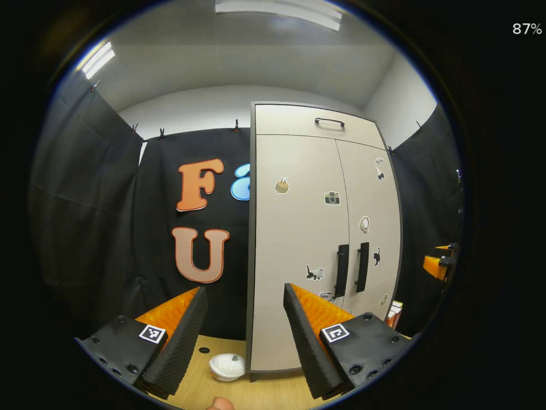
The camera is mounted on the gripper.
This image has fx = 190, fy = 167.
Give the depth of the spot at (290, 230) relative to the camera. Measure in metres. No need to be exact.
It's about 0.43 m away.
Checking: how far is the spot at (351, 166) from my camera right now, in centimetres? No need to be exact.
That's 49 cm.
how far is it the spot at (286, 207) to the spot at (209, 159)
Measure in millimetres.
I get 747 mm.
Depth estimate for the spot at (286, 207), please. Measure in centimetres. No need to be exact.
Roughly 45 cm from the viewpoint.
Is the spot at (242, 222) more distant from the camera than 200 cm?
no
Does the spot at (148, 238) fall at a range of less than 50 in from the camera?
yes
